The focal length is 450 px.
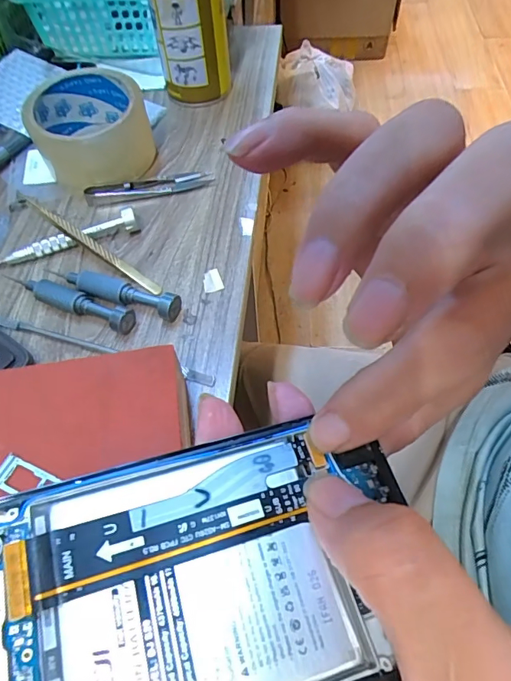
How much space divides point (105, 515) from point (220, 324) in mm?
190

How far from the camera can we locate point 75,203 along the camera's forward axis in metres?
0.373

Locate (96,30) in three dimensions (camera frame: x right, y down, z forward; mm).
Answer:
(-170, -330, 486)

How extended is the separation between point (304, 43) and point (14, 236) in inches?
62.01

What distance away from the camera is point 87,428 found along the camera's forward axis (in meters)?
0.225

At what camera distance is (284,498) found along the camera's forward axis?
0.433ft

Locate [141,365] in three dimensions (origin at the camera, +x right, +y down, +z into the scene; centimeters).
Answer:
(-6.1, 1.3, 24.2)

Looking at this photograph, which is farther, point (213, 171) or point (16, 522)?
point (213, 171)

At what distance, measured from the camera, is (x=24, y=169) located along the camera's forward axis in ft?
1.316

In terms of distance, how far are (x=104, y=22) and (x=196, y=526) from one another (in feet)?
1.782

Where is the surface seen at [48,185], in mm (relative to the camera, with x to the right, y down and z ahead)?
(-180, -134, 394)

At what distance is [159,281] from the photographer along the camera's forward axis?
0.326 meters

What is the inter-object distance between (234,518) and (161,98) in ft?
1.500

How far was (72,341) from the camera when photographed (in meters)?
0.299

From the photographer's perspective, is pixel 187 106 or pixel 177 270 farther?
pixel 187 106

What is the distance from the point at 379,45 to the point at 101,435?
83.19 inches

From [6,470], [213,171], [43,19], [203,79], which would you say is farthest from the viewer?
[43,19]

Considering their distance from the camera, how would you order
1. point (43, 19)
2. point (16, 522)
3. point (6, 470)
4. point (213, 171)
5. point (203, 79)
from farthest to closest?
point (43, 19) → point (203, 79) → point (213, 171) → point (6, 470) → point (16, 522)

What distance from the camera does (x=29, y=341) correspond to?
0.989ft

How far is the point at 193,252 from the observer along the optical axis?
13.37 inches

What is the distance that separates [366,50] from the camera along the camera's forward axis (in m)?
1.813

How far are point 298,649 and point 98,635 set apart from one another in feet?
0.163

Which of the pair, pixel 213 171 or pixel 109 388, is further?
pixel 213 171
